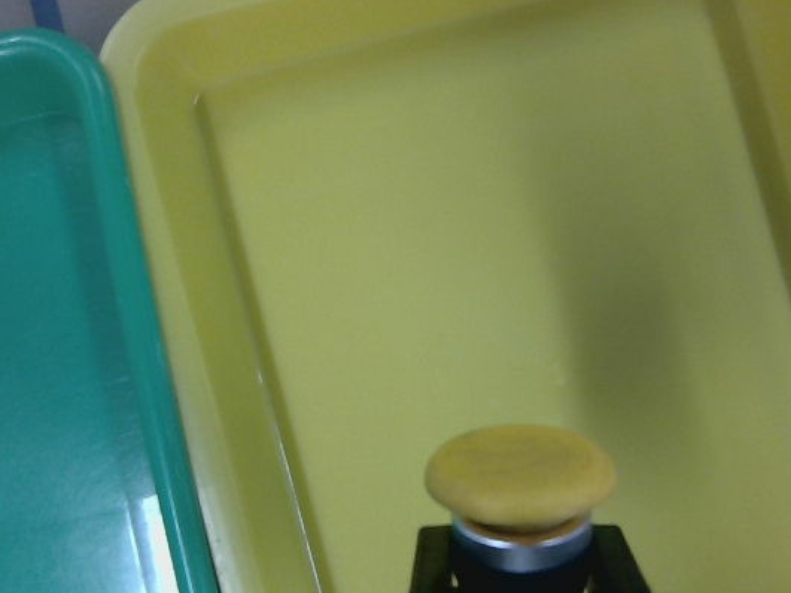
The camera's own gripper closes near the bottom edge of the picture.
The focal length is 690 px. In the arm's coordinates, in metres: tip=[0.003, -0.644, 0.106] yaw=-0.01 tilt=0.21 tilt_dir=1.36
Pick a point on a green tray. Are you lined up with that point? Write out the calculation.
Green tray: at (96, 526)
Where the gripper would land: (489, 497)
Error right in the picture ≈ -0.147 m
Error up in the picture ≈ -0.006 m
Picture right, in the arm's axes = (cos(yaw), sin(yaw)) = (cos(-0.01), sin(-0.01)) = (1.000, -0.010)
Picture up, in the arm's axes = (-sin(yaw), cos(yaw)) = (0.010, 1.000)
Move = error right × picture right + error up × picture up = -0.147 × (1.000, -0.010) + (-0.006) × (0.010, 1.000) = (-0.147, -0.005) m
Goal = tip + move = (0.003, -0.644) + (-0.147, -0.005) = (-0.144, -0.649) m
Length of the move = √((-0.147)² + (-0.005)²) = 0.147 m
Lined up (within 0.02 m)? 0.147 ≥ 0.02, so no
